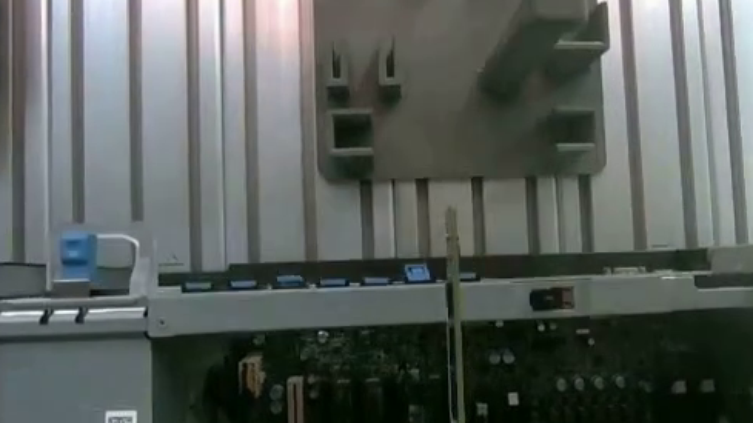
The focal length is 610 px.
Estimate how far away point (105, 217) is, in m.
0.418
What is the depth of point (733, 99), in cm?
46.0
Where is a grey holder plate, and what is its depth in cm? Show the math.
Location: (462, 20)
Endpoints: (315, 29), (608, 22)
Span in pixels = sqrt((608 - 315)**2 + (29 - 22)**2) = 293 px
Real span ~ 20.2 cm
Depth = focal length * real span / span in pixels = 610 * 20.2 / 293 = 42.1 cm
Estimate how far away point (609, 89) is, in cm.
45.3
